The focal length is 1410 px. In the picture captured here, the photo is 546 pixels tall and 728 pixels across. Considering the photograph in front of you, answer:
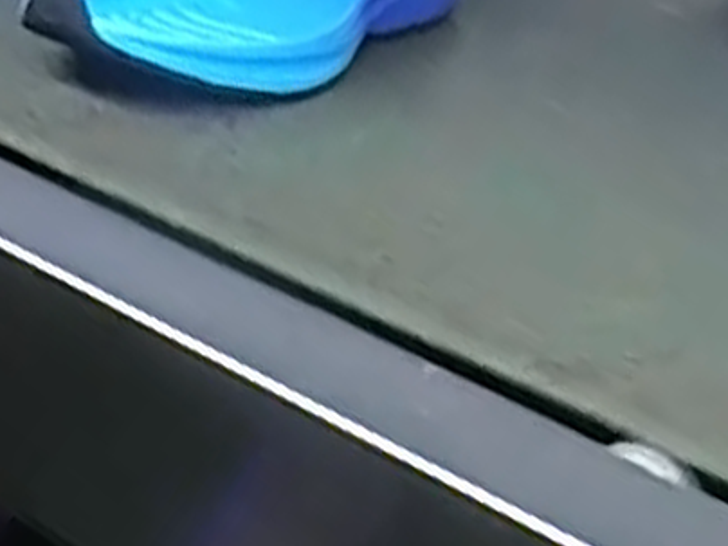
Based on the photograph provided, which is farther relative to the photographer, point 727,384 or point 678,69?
point 678,69

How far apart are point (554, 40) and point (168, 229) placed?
29.3 cm

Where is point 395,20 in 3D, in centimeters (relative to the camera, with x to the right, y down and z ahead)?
(1.4, -11.3, 63.7)

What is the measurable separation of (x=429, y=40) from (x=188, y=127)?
0.174 m

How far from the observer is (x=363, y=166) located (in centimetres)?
51.3

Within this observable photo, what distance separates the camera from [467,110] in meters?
0.582

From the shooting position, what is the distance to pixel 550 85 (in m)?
0.622

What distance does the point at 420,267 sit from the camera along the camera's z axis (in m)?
0.449

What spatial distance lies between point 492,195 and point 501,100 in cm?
10.4

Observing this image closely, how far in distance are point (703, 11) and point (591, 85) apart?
0.161m

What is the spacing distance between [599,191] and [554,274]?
0.071 metres

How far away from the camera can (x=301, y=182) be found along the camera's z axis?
0.494m

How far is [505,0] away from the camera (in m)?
0.732

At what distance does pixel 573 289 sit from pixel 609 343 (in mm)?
33

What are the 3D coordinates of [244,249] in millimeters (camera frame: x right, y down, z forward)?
(-38, -7, 447)

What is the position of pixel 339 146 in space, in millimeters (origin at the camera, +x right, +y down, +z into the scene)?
(-9, -47, 528)

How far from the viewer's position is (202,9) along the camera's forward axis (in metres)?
0.610

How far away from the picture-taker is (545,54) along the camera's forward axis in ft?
2.165

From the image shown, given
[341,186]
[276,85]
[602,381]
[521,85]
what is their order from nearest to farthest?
[602,381] < [341,186] < [276,85] < [521,85]

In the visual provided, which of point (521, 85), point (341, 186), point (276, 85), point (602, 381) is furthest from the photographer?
point (521, 85)

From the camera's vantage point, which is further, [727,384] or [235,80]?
[235,80]

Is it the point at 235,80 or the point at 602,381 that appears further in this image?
the point at 235,80

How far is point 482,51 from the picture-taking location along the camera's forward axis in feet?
2.155
